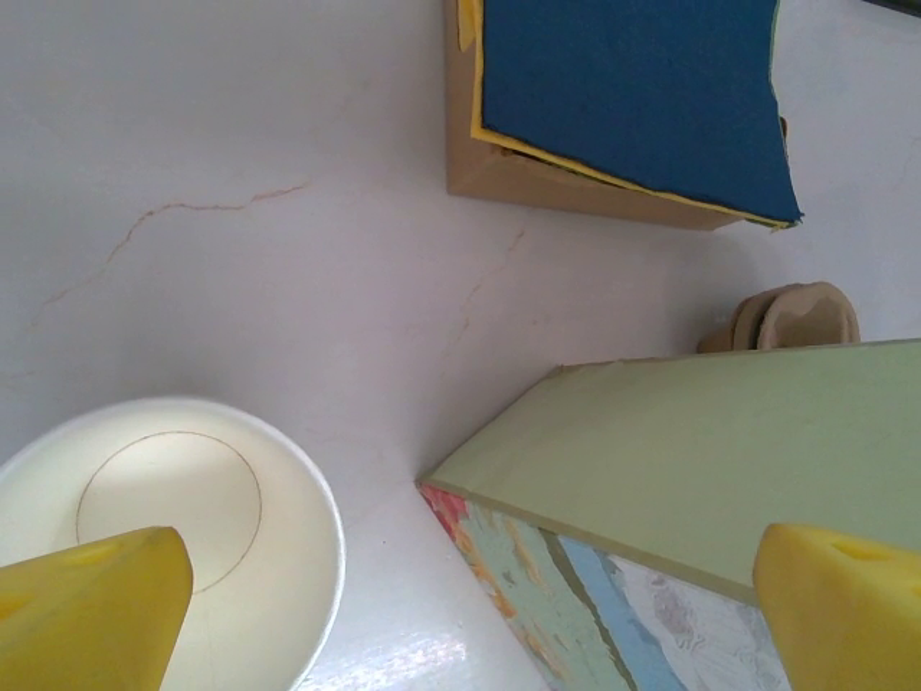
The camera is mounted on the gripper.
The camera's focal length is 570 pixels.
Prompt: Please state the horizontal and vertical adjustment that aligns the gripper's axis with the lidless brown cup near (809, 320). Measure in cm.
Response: 22.1 cm right / 7.1 cm down

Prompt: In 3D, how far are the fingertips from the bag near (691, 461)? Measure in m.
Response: 0.094 m

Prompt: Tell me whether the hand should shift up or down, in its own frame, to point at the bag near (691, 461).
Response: down

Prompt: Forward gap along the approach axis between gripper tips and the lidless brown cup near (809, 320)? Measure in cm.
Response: 26.6 cm

